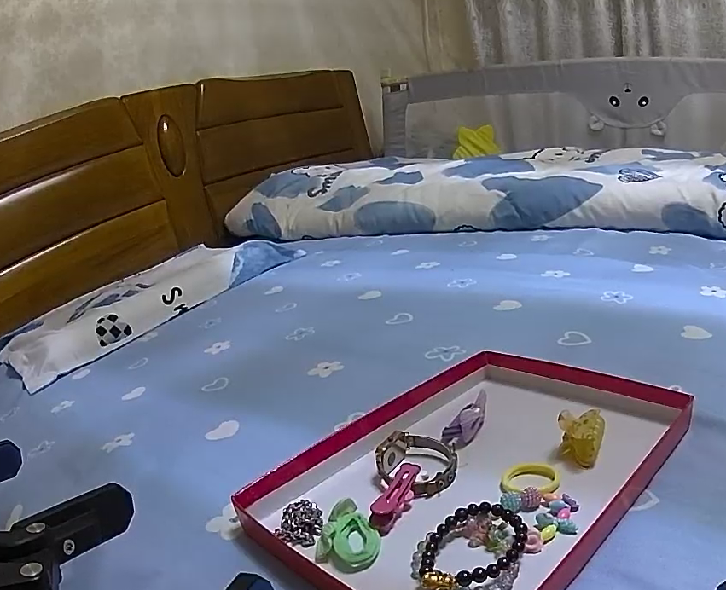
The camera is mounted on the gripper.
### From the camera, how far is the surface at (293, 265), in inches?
46.4 in

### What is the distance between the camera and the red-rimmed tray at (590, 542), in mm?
237 mm

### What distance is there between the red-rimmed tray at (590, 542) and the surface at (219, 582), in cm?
22.7 cm

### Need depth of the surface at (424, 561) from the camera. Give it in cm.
25.8 cm

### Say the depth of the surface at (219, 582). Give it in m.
0.286 m

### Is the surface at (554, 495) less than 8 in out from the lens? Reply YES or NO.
NO

